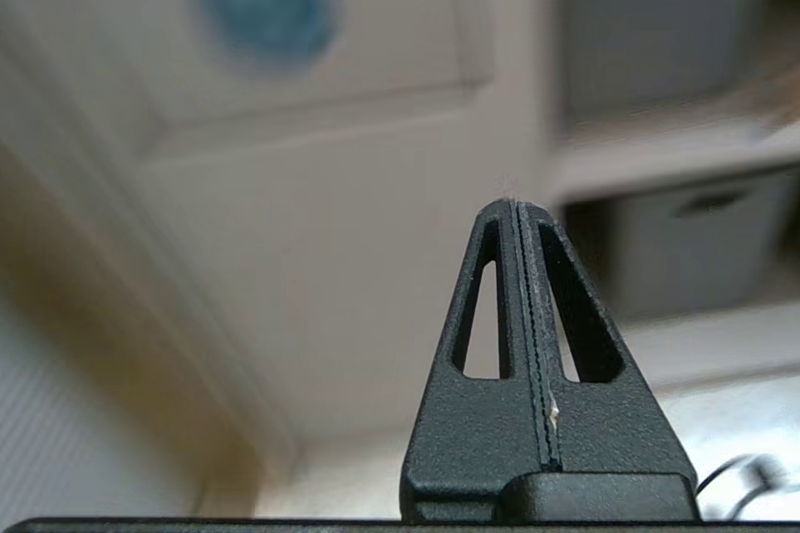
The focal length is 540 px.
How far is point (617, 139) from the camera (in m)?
0.611
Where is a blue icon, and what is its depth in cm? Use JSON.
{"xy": [264, 5], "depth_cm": 41.7}
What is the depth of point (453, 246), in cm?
58.2
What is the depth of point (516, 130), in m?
0.501
